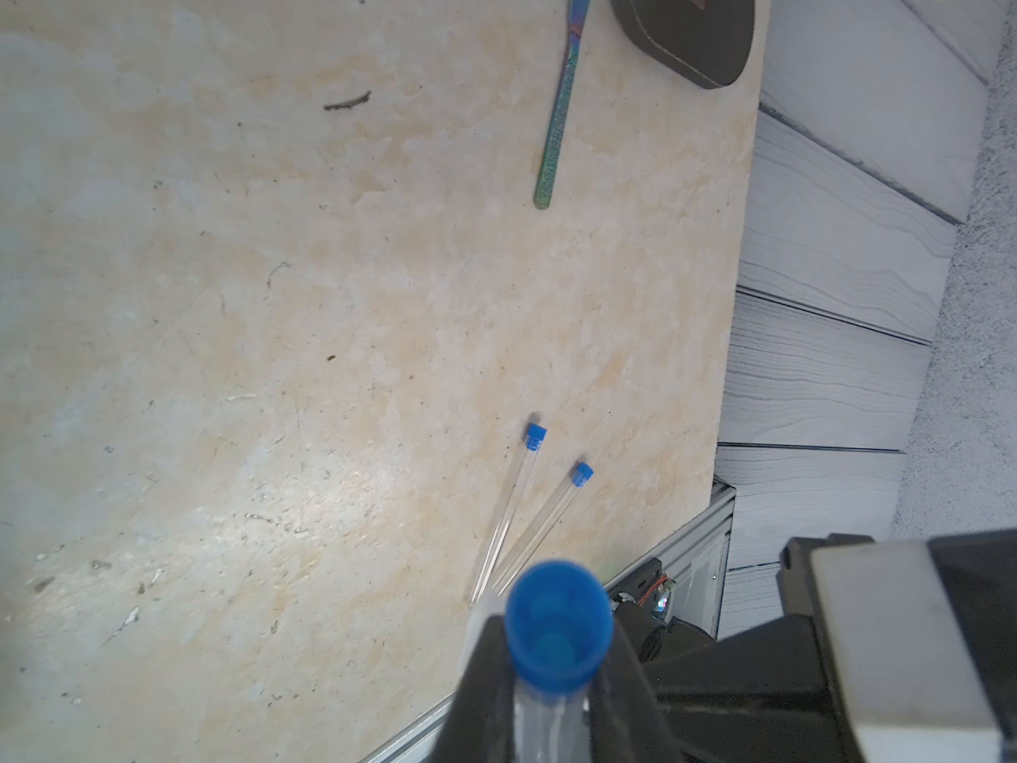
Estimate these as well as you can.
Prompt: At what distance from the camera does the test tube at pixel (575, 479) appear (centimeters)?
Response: Approximately 47.9 centimeters.

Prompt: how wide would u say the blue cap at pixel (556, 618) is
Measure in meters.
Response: Somewhere near 0.017 meters.

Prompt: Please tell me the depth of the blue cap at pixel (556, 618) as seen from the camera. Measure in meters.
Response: It's 0.075 meters away.

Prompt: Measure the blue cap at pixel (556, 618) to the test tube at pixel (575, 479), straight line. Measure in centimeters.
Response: I'd say 41.2 centimeters.

